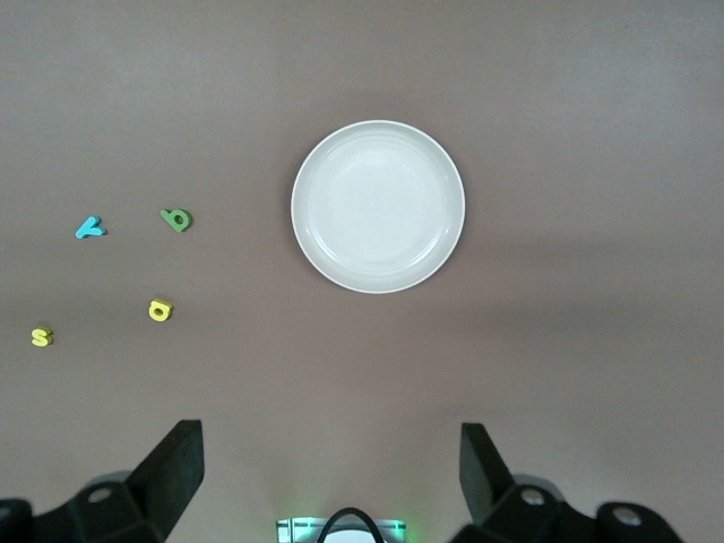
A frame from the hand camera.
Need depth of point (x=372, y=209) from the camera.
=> Approximately 52.0 centimeters
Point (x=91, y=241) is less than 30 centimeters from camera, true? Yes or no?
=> No
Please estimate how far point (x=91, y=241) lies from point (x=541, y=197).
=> Approximately 55.0 centimeters
